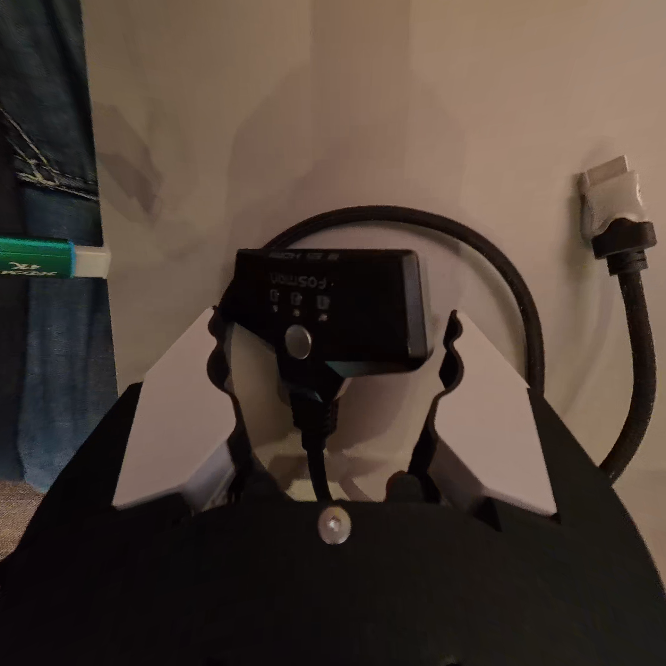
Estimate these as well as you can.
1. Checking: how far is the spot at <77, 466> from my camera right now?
It's roughly 6.2 cm from the lens.
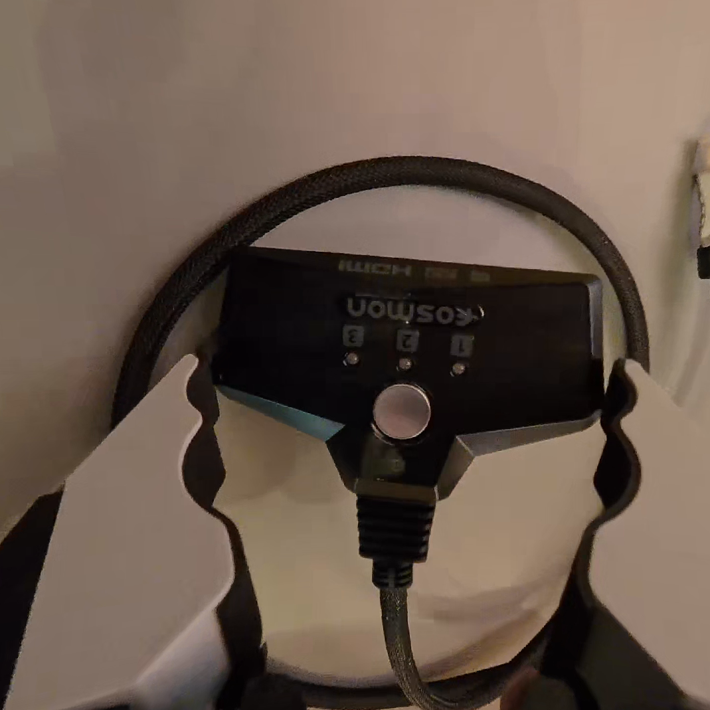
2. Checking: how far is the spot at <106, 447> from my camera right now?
It's roughly 9.9 cm from the lens.
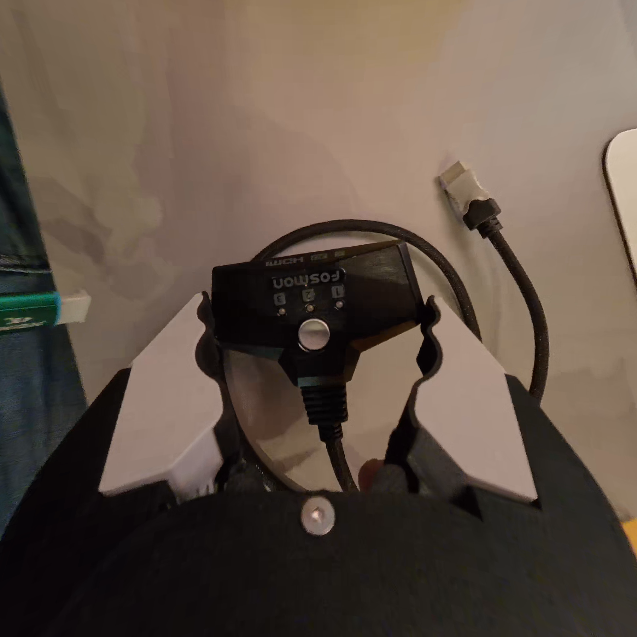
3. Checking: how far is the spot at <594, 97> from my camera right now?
It's roughly 24.1 cm from the lens.
